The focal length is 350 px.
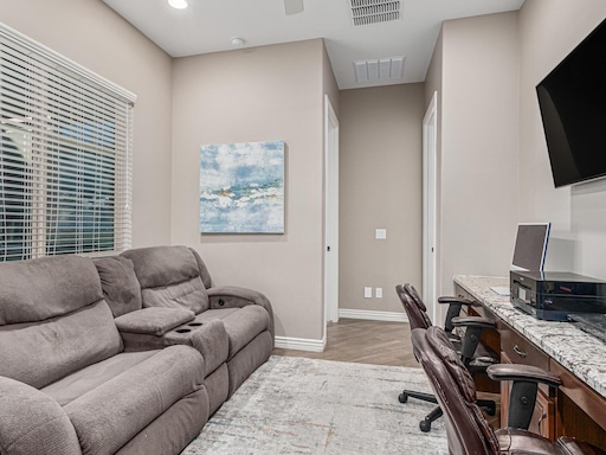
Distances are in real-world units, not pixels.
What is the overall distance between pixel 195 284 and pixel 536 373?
273 centimetres

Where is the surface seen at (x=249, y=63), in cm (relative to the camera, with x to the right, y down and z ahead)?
(-56, -169, 365)

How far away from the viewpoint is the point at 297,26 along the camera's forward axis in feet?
10.7

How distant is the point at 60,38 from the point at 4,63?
54 centimetres

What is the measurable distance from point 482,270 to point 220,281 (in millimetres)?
2498

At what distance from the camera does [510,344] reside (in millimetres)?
1743

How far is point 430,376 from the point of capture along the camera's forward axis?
95cm

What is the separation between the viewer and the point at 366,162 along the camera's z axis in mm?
4747

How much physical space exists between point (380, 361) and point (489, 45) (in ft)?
9.62

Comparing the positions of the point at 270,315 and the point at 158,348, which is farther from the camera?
the point at 270,315

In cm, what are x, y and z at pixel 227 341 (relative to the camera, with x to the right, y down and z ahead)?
(-52, 79, 245)

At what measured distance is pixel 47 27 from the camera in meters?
2.38

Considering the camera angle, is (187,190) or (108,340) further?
(187,190)

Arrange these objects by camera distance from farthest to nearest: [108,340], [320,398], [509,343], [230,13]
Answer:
[230,13] → [320,398] → [108,340] → [509,343]

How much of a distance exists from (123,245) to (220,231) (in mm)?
923

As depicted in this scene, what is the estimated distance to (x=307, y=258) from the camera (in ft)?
11.4

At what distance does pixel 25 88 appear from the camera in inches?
87.6

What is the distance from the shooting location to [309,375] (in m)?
2.91

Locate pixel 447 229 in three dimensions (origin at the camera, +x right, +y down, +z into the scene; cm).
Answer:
(127, 2, 316)

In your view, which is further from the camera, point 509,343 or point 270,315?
point 270,315

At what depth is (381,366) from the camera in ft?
10.3

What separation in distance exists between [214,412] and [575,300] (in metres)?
2.09

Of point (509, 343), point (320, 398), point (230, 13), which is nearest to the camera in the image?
point (509, 343)
